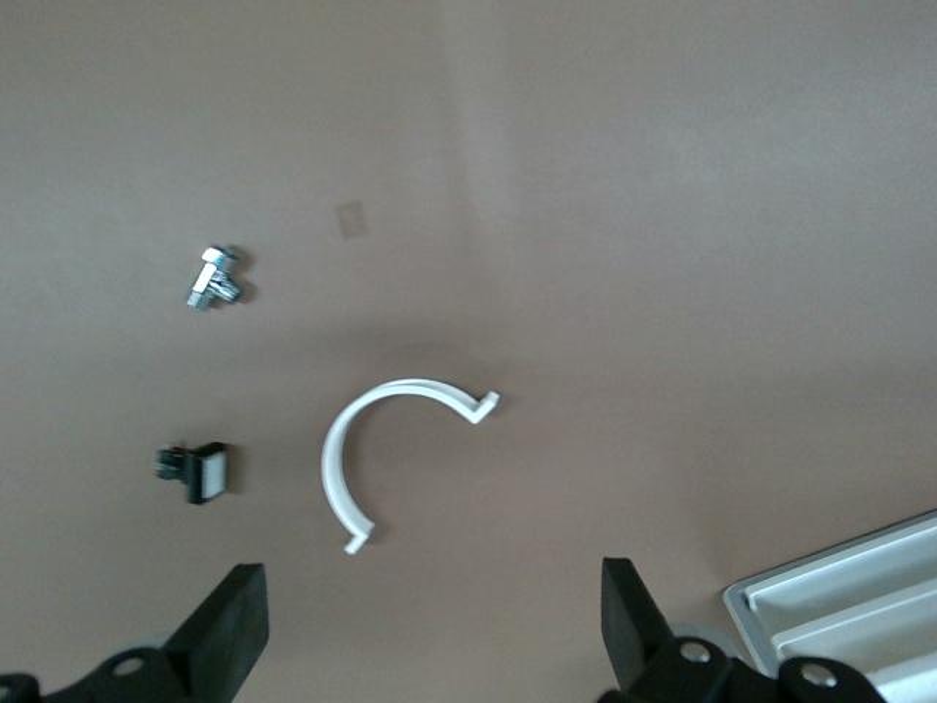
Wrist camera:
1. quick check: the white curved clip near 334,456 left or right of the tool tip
left
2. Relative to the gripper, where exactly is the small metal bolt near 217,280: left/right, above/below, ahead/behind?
left 21.0 cm / up 10.0 cm / forward 33.2 cm
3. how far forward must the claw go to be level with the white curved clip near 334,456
33.9 cm
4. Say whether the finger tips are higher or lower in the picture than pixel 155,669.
higher
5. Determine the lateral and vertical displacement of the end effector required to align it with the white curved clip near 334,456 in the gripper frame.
left 11.4 cm / down 5.6 cm
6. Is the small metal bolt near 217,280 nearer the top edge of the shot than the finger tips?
yes
